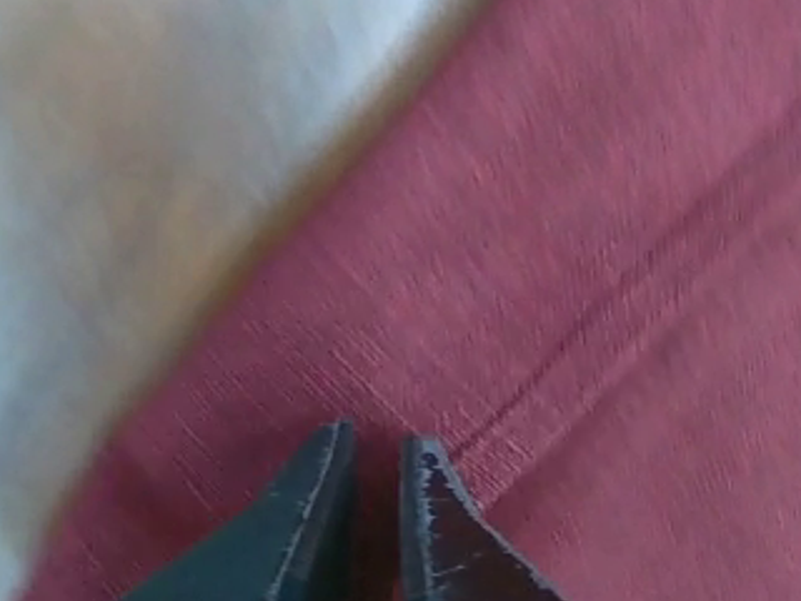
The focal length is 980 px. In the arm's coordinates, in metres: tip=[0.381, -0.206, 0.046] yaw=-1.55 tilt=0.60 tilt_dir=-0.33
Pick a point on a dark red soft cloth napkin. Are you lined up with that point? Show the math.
Dark red soft cloth napkin: at (789, 231)
Where the gripper would land if lowered vertically: (352, 400)
Offset right in the picture ≈ 0.086 m
Offset up in the picture ≈ 0.025 m
Picture right, in the arm's axes = (cos(yaw), sin(yaw)) = (cos(-1.55), sin(-1.55)) = (0.021, -1.000)
Picture up, in the arm's axes = (-sin(yaw), cos(yaw)) = (1.000, 0.021)
Move = offset right × picture right + offset up × picture up = 0.086 × (0.021, -1.000) + 0.025 × (1.000, 0.021) = (0.027, -0.085) m
New position = tip + move = (0.381, -0.206) + (0.027, -0.085) = (0.408, -0.291) m
Distance to move = √(0.027² + (-0.085)²) = 0.089 m
Lined up (within 0.02 m)? 0.089 ≥ 0.02, so no
